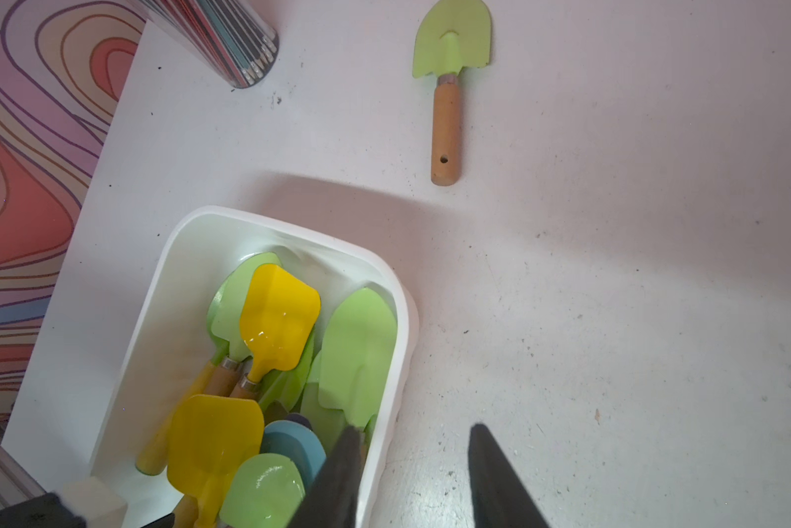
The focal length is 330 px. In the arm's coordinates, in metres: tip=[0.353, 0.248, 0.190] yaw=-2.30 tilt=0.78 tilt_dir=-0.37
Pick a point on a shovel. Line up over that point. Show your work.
Shovel: at (453, 38)
Spot straight below the gripper: (489, 384)
Offset right in the picture ≈ -0.014 m
Offset up in the picture ≈ 0.277 m
Picture right, in the arm's axes = (cos(yaw), sin(yaw)) = (cos(-2.30), sin(-2.30)) = (-0.666, -0.746)
Picture up, in the arm's axes = (-sin(yaw), cos(yaw)) = (0.746, -0.666)
Move = offset right × picture right + offset up × picture up = -0.014 × (-0.666, -0.746) + 0.277 × (0.746, -0.666) = (0.216, -0.174) m
Goal = tip + move = (0.353, 0.248) + (0.216, -0.174) = (0.569, 0.074) m
Length of the move = √(0.216² + (-0.174)²) = 0.277 m
Already lined up (within 0.02 m)? 0.277 ≥ 0.02, so no
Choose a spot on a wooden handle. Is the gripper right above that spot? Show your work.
Wooden handle: at (446, 112)
Spot straight below the gripper: (489, 384)
Offset right in the picture ≈ -0.022 m
Offset up in the picture ≈ 0.204 m
Picture right, in the arm's axes = (cos(yaw), sin(yaw)) = (cos(-2.30), sin(-2.30)) = (-0.666, -0.746)
Picture up, in the arm's axes = (-sin(yaw), cos(yaw)) = (0.746, -0.666)
Move = offset right × picture right + offset up × picture up = -0.022 × (-0.666, -0.746) + 0.204 × (0.746, -0.666) = (0.167, -0.119) m
Goal = tip + move = (0.353, 0.248) + (0.167, -0.119) = (0.520, 0.129) m
Length of the move = √(0.167² + (-0.119)²) = 0.205 m
Lined up (within 0.02 m)? 0.205 ≥ 0.02, so no
